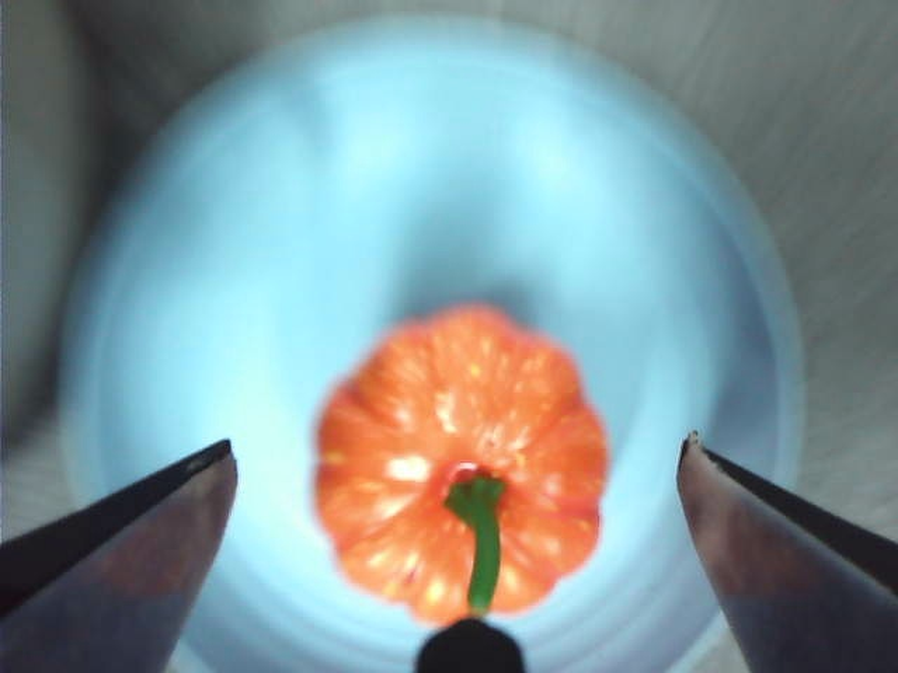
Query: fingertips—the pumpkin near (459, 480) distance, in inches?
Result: 0.5 inches
